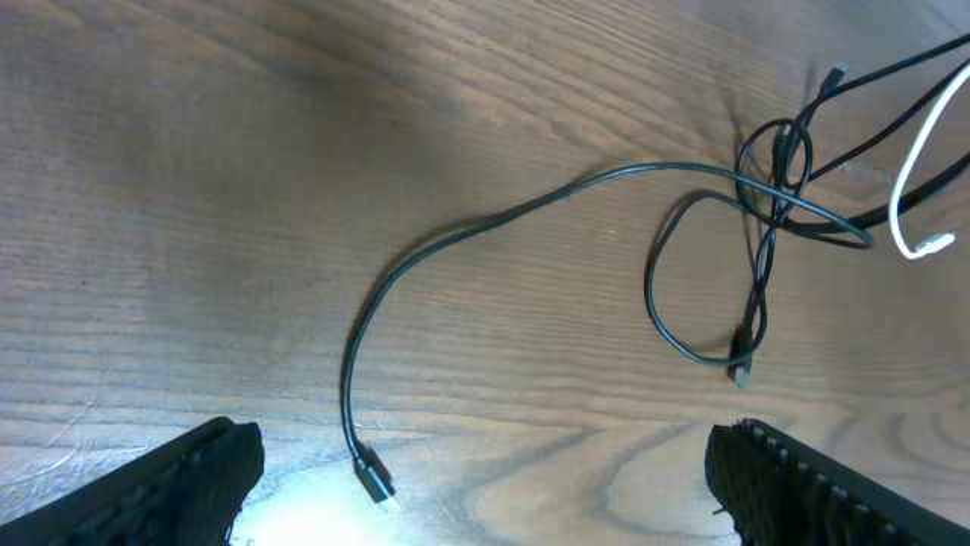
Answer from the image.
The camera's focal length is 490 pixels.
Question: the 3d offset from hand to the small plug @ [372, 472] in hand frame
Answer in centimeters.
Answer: left by 5.8 centimeters, down by 12.6 centimeters, forward by 10.7 centimeters

